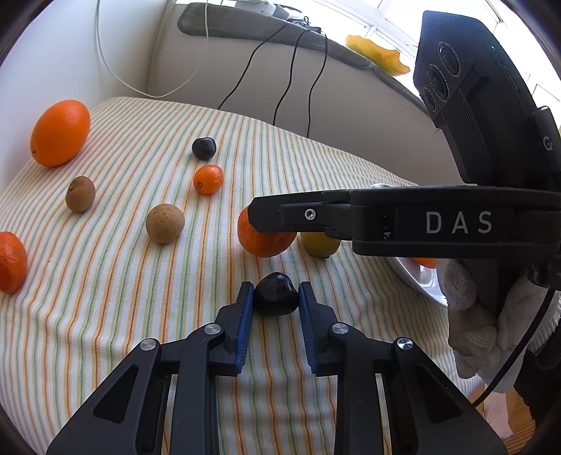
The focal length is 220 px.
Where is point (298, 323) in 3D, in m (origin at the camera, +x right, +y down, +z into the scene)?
(0.014, 0.057, 0.126)

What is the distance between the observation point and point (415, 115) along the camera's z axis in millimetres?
423

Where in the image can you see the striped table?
(105,298)

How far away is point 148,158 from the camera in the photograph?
0.17 m

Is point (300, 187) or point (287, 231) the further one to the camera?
point (300, 187)

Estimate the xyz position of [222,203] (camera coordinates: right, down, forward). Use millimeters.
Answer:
(-44, -24, 171)

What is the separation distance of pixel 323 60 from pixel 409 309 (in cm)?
45.8

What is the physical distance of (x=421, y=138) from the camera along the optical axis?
0.47 meters

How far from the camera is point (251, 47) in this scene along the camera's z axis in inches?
12.02

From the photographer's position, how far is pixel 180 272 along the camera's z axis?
4.70 inches

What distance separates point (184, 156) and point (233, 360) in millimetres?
190

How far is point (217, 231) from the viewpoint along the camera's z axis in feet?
0.50

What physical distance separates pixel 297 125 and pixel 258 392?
49.7cm

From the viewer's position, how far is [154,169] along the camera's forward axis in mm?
165

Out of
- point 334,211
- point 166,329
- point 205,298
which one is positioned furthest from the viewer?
point 205,298

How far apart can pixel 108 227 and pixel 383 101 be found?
0.56 metres

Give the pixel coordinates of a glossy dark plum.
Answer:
[276, 294]

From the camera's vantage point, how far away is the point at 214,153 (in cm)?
20.0

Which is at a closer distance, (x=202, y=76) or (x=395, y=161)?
(x=202, y=76)
